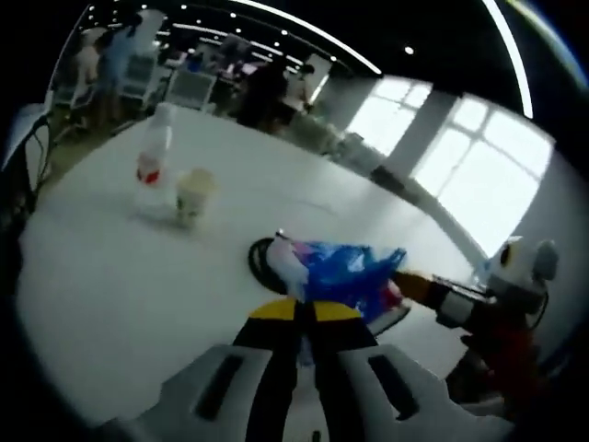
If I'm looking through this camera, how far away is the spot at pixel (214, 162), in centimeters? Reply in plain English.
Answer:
The spot at pixel (214, 162) is at a depth of 48.5 cm.
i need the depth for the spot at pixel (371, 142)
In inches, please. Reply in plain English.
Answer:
The distance between the lens and the spot at pixel (371, 142) is 136.2 in.
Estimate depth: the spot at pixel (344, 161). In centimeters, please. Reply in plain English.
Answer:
The camera is separated from the spot at pixel (344, 161) by 258.0 cm.
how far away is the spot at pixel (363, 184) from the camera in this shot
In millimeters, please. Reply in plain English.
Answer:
Along the camera's viewing axis, the spot at pixel (363, 184) is 1134 mm out.
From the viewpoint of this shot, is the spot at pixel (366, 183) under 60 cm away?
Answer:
No.
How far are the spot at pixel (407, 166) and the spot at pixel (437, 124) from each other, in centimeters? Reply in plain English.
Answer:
A straight line from the spot at pixel (407, 166) to the spot at pixel (437, 124) would be 86.9 cm long.
